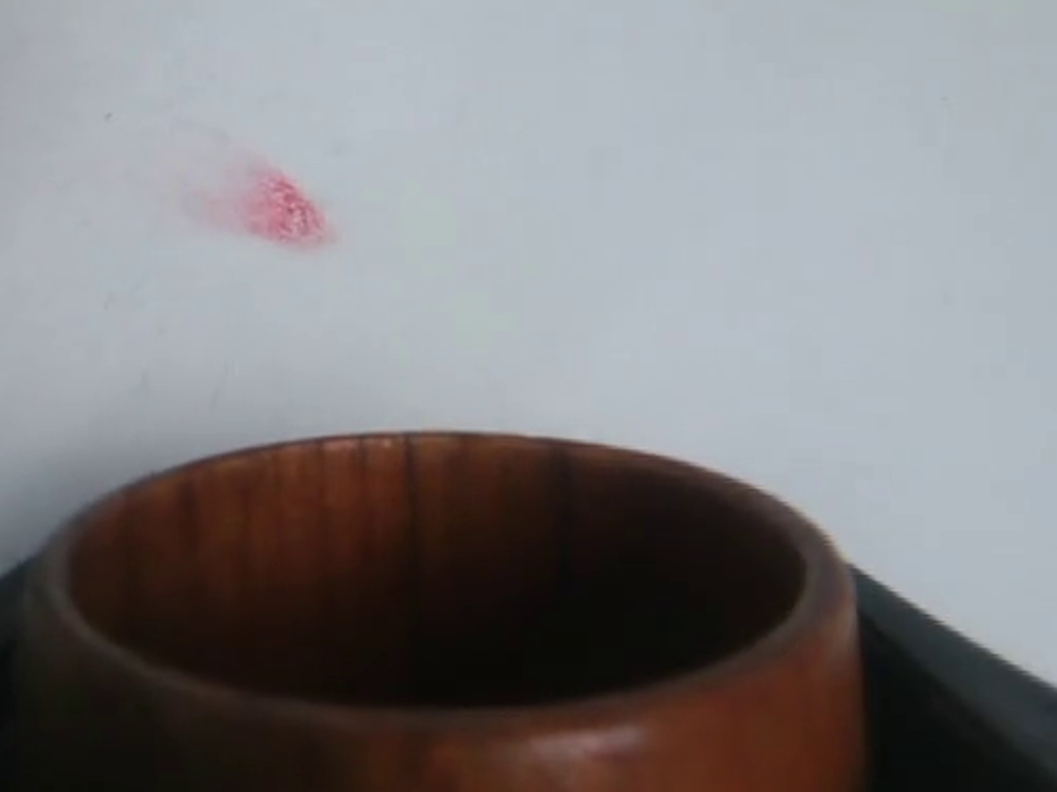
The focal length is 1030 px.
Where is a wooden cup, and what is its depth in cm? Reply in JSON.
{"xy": [443, 790], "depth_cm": 6.3}
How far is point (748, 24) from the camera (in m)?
0.186
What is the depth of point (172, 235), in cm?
17.2
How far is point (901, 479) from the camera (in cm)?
15.4
